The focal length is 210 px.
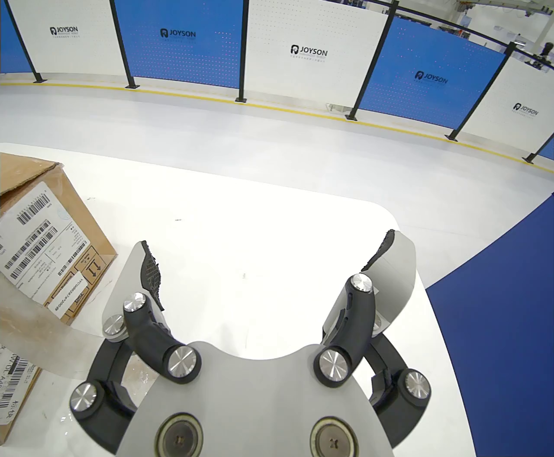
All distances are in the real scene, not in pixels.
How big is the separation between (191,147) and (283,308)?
175.9cm

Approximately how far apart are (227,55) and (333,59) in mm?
1220

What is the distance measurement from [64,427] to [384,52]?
3288 mm

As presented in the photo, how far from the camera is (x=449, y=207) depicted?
1728 mm

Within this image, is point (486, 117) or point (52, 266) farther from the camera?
point (486, 117)

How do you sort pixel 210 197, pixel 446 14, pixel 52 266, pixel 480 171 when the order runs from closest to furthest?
pixel 52 266
pixel 210 197
pixel 446 14
pixel 480 171

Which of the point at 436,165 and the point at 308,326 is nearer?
the point at 308,326

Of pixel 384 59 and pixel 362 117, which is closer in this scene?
pixel 384 59

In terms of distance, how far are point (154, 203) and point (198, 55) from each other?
2.763 meters

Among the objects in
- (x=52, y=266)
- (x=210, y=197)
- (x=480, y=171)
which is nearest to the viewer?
(x=52, y=266)

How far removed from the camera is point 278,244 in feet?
1.182

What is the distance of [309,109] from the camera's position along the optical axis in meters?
2.695

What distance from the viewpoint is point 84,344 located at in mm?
226

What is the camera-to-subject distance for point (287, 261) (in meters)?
0.340

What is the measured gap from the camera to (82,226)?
249mm

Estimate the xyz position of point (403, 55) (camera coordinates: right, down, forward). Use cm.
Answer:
(155.1, -190.7, 217.5)

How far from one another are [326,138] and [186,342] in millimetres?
2362

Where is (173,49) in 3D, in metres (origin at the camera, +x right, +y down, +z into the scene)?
(-1.074, -1.985, 2.260)

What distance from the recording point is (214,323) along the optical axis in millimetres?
263

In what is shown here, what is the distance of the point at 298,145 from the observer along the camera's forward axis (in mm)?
2023

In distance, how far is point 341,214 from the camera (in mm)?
435

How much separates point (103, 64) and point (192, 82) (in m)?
1.097

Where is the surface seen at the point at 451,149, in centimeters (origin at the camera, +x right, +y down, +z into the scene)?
(248.4, -99.3, 262.2)
